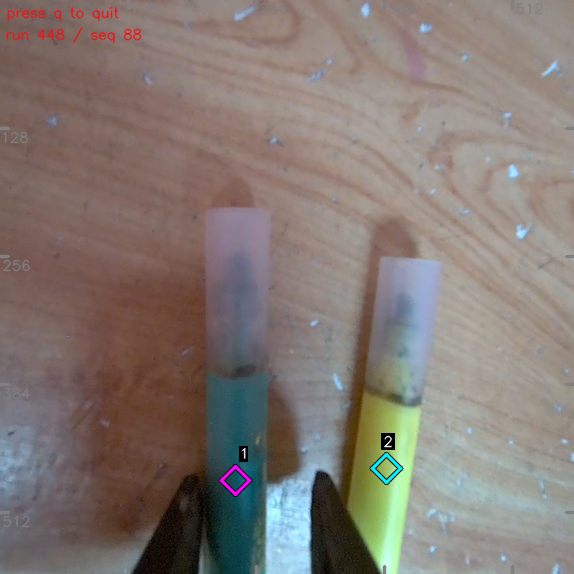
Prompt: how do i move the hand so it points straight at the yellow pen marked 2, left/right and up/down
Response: right: 3.7 centimetres / up: 0.4 centimetres

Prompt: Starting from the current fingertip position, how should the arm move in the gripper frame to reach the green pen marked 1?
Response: left: 0.2 centimetres / up: 1.1 centimetres / back: 0.3 centimetres

